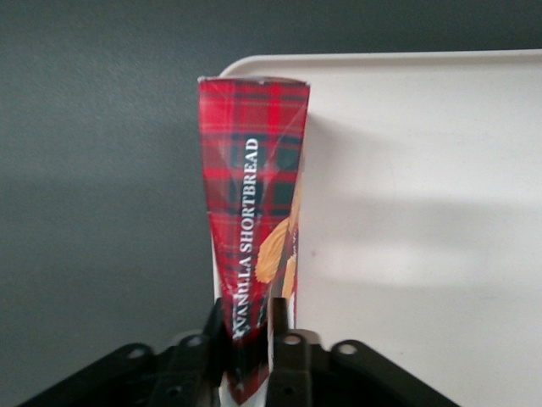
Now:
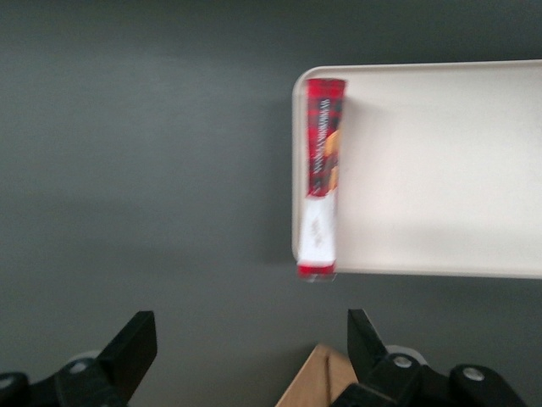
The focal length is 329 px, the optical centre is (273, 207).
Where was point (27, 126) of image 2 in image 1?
out of view
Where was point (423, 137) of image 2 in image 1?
[455, 191]
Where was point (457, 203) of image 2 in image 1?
[520, 308]
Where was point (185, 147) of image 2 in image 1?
[3, 215]
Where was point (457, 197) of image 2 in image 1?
[520, 299]
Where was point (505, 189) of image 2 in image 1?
out of view
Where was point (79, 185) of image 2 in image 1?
out of view
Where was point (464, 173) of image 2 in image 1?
[533, 255]
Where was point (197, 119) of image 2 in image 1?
[23, 162]
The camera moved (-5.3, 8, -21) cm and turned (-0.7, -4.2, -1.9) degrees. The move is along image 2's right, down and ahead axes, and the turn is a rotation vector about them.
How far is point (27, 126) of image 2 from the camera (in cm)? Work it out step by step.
In image 1: out of view, so can't triangulate
Depth by eye ≈ 48.3 cm
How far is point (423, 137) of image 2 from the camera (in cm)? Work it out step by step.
In image 1: (455, 191)
Lens distortion: small
Without the rotation = (455, 191) rotated by (0.7, 4.2, 1.9) degrees = (489, 193)
Shift in x = 489 - 423 = 66 px
Pixels from centre = 489 - 273 = 216 px
Depth = (focal length * move right - pixels from centre * move ahead) / shift = (329 * (-5.3) - 216 * (-21)) / 66 = (-1743.7 - (-4536)) / 66 = 2792.3 / 66 = 42.3 cm
